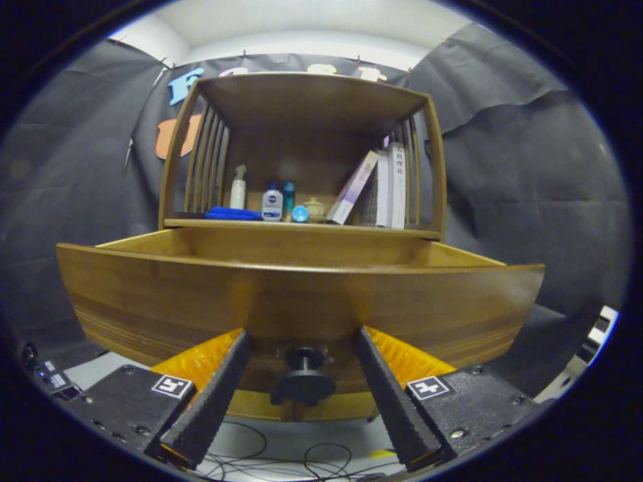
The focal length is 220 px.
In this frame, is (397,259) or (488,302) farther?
(397,259)

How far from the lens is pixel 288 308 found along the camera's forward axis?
13.1cm

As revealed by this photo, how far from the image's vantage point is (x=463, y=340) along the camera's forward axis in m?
0.157

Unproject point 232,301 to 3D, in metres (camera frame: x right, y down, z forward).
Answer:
(-0.056, 0.044, 0.127)

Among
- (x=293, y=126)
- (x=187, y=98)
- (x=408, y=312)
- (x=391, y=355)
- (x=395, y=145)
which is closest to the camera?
(x=391, y=355)

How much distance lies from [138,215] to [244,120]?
0.809 metres

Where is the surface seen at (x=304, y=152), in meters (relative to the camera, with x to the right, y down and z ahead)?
(-0.056, -0.349, 0.694)

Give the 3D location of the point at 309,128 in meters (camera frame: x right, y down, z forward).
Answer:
(-0.035, -0.441, 0.661)

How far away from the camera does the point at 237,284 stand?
0.125m

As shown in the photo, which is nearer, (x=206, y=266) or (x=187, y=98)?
(x=206, y=266)

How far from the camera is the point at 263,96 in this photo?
440 mm

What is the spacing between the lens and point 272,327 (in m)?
0.133

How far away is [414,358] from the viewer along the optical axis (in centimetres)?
9.3

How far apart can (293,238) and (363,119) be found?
493 millimetres

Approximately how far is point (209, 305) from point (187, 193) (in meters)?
0.421

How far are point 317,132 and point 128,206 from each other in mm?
1025

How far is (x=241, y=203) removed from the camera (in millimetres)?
639

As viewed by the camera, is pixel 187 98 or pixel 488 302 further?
pixel 187 98

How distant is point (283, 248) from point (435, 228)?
31.0 cm

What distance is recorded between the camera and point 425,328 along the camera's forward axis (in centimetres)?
14.6

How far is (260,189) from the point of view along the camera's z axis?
2.265 feet

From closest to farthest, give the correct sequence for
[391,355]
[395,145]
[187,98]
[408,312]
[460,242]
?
[391,355] < [408,312] < [187,98] < [395,145] < [460,242]

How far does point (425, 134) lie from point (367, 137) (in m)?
0.634
